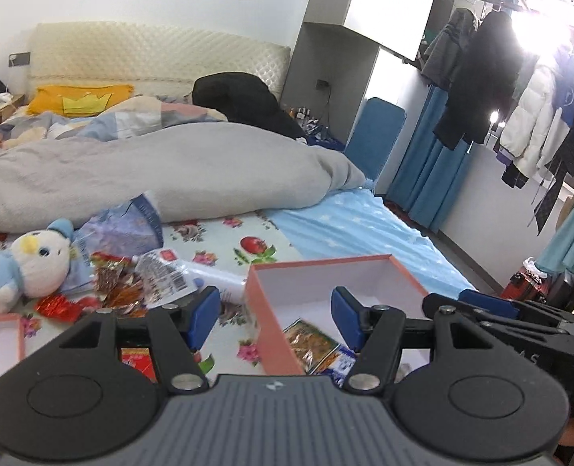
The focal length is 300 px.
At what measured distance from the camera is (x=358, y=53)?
1.860 metres

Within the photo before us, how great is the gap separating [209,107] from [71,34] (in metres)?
1.133

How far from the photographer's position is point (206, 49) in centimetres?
163.7

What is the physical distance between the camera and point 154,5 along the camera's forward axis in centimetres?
134.8

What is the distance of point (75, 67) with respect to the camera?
127.1 centimetres

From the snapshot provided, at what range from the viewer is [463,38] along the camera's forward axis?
115.3 cm

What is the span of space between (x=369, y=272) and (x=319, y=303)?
131 mm

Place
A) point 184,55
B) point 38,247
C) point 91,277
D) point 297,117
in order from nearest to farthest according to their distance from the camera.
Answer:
1. point 38,247
2. point 91,277
3. point 184,55
4. point 297,117

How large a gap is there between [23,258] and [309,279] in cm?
53.7

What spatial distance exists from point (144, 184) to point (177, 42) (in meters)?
1.422

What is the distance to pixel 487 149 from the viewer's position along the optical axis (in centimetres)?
193.7

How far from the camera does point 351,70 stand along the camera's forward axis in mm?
1949

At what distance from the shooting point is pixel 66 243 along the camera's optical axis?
0.443 metres

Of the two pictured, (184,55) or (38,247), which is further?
(184,55)

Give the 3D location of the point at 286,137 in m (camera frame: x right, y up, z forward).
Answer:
(-0.002, 0.390, 1.178)

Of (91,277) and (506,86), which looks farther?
(506,86)

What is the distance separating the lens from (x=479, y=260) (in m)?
2.125

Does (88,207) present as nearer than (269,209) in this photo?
Yes

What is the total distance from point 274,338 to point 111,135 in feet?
2.945

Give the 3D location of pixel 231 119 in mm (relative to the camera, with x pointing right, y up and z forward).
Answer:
(-242, 496, 1230)

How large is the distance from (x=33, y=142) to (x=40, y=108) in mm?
769

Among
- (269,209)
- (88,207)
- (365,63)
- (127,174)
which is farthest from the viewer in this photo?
(365,63)

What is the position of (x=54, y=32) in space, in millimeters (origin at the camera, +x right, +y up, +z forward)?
(-1404, 1209, 1069)
